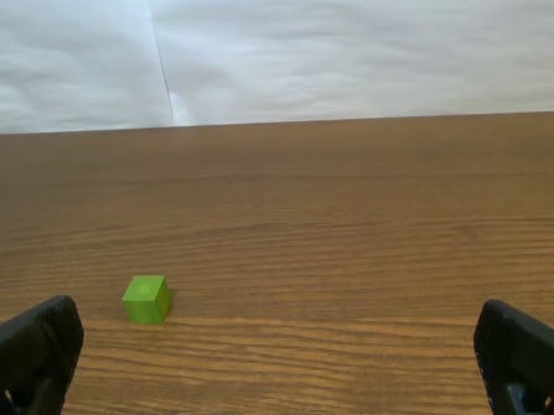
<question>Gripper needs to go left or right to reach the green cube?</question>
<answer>left</answer>
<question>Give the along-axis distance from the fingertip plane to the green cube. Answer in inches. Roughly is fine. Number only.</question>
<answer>5</answer>
